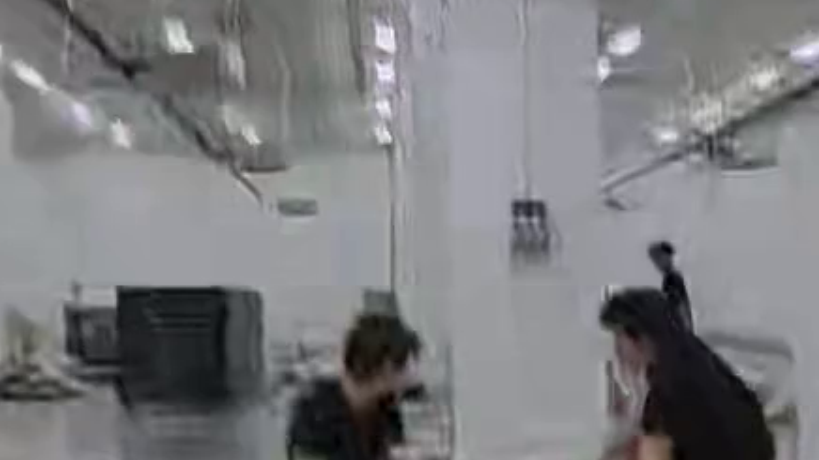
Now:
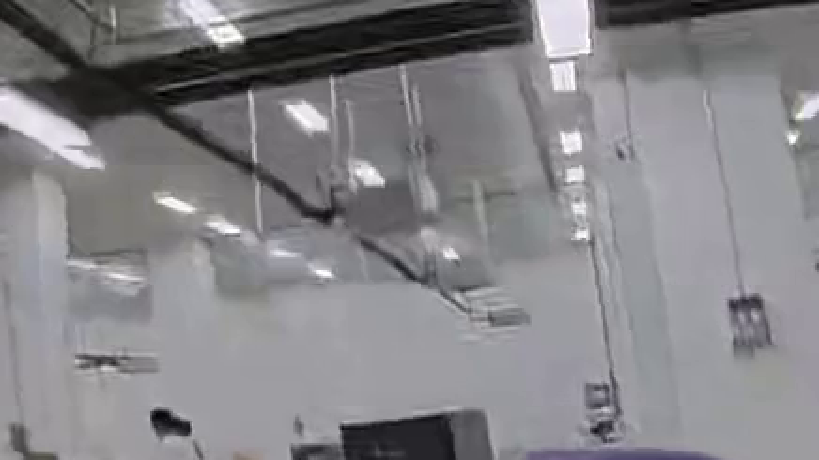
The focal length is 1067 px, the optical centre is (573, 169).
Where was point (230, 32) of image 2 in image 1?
out of view
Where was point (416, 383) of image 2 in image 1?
[197, 257]
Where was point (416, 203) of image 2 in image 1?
[222, 73]
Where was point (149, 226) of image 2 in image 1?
out of view
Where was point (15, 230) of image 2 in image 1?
out of view
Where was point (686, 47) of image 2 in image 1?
out of view
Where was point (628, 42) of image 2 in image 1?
out of view
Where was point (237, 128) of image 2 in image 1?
out of view
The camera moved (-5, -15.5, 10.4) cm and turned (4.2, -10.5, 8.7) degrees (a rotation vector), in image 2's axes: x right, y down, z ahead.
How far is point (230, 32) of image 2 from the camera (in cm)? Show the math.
In image 1: out of view, so can't triangulate
Depth: about 655.7 cm
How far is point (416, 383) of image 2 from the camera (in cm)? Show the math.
In image 1: (197, 257)
Lens distortion: too large to triangulate
Depth: about 741.7 cm
